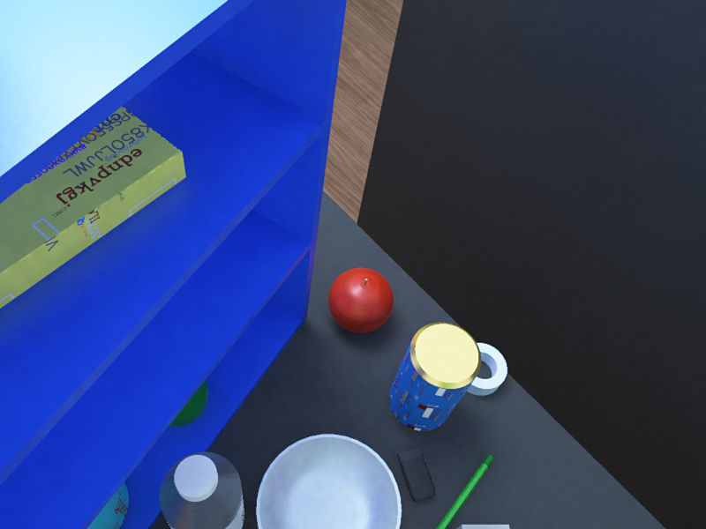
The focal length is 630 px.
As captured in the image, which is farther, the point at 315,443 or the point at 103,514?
the point at 315,443

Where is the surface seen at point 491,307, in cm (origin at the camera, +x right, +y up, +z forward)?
(22.7, -7.0, 103.5)

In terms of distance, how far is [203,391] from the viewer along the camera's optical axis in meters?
0.620

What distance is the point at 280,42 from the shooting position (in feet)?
1.368

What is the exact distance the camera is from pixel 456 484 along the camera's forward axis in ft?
2.064

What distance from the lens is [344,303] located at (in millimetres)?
663

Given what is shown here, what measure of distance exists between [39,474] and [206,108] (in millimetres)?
279

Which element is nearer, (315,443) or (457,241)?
(315,443)

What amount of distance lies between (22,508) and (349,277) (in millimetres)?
363

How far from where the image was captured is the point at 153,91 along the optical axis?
0.444 metres

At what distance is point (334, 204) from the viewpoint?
0.804 metres

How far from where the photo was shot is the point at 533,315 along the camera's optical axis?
0.963 m

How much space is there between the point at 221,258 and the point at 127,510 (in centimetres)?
24.1

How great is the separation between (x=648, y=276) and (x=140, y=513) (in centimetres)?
61.1

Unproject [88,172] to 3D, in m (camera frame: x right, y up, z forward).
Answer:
(-0.153, 0.053, 0.368)

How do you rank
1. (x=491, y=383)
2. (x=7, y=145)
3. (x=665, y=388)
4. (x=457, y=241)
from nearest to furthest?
1. (x=7, y=145)
2. (x=491, y=383)
3. (x=665, y=388)
4. (x=457, y=241)

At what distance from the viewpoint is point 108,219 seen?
1.210 ft

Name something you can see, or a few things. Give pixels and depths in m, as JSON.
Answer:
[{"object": "can", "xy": [434, 376], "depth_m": 0.557}, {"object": "bottle", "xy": [202, 494], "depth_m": 0.450}, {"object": "plug", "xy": [416, 474], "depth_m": 0.620}]
